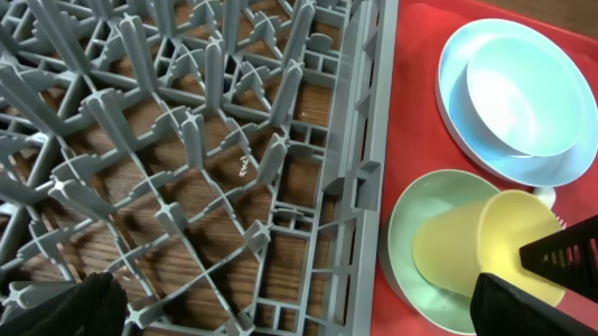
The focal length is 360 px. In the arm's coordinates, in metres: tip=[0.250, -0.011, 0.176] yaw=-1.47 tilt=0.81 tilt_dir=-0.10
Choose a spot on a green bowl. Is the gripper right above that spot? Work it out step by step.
Green bowl: at (448, 188)
Where the gripper would land: (244, 288)
Offset right in the picture ≈ 0.161 m
Offset up in the picture ≈ 0.081 m
Picture right, in the arm's axes = (cos(yaw), sin(yaw)) = (cos(-1.47), sin(-1.47)) = (0.101, -0.995)
Picture up, in the arm's axes = (-sin(yaw), cos(yaw)) = (0.995, 0.101)
Move = offset right × picture right + offset up × picture up = 0.161 × (0.101, -0.995) + 0.081 × (0.995, 0.101) = (0.097, -0.152) m
Target = tip + move = (0.250, -0.011) + (0.097, -0.152) = (0.347, -0.163) m
Length of the move = √(0.097² + (-0.152)²) = 0.180 m
Lined up (within 0.02 m)? 0.180 ≥ 0.02, so no
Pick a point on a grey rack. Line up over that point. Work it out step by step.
Grey rack: at (53, 22)
Where the gripper would land: (244, 288)
Offset right in the picture ≈ -0.134 m
Offset up in the picture ≈ 0.155 m
Picture right, in the arm's axes = (cos(yaw), sin(yaw)) = (cos(-1.47), sin(-1.47)) = (0.101, -0.995)
Picture up, in the arm's axes = (-sin(yaw), cos(yaw)) = (0.995, 0.101)
Move = offset right × picture right + offset up × picture up = -0.134 × (0.101, -0.995) + 0.155 × (0.995, 0.101) = (0.141, 0.149) m
Target = tip + move = (0.250, -0.011) + (0.141, 0.149) = (0.391, 0.138) m
Length of the move = √(0.141² + 0.149²) = 0.205 m
Lined up to begin with (within 0.02 m)? 0.205 ≥ 0.02, so no
